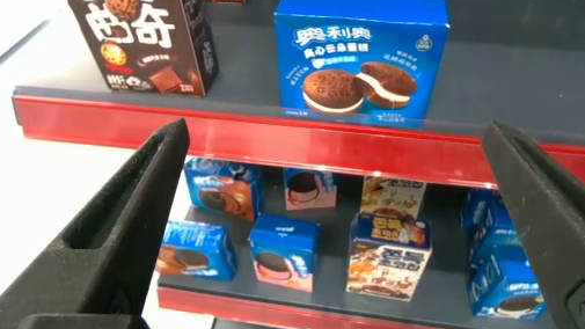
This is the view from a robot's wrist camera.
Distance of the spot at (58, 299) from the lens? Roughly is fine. About 70 millimetres.
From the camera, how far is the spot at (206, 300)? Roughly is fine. About 641 millimetres.
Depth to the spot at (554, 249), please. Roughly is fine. About 87 millimetres.
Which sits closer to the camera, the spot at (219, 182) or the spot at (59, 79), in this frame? The spot at (59, 79).
